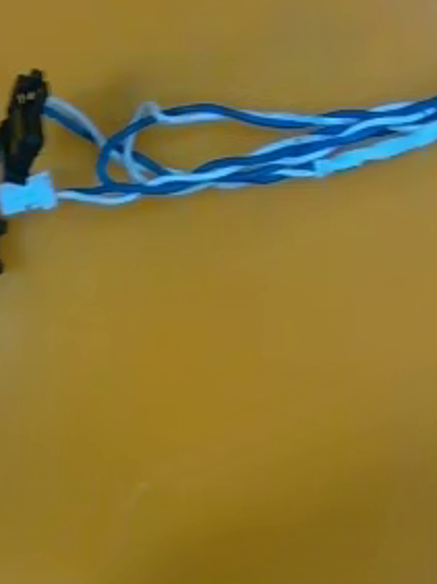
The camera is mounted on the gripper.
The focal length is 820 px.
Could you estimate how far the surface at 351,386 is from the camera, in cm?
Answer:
12.9 cm.
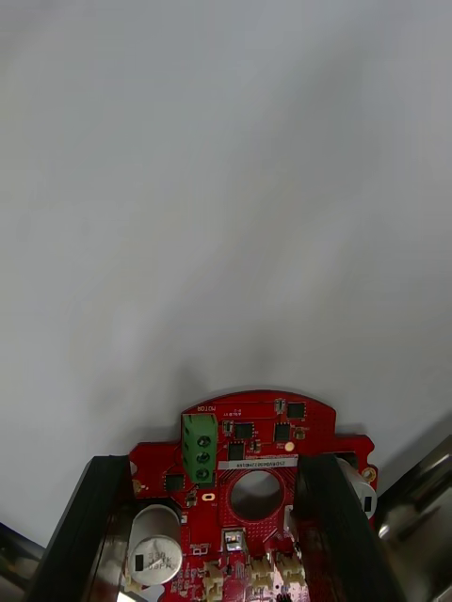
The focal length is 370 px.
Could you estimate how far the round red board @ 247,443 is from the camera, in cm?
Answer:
12.4 cm.
